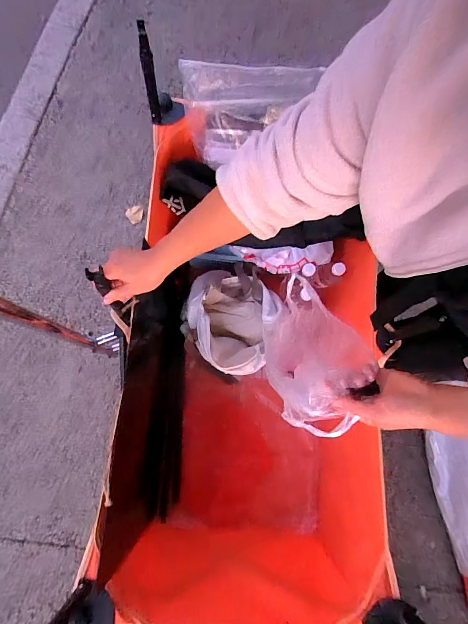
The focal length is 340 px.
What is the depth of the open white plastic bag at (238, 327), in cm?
84.5
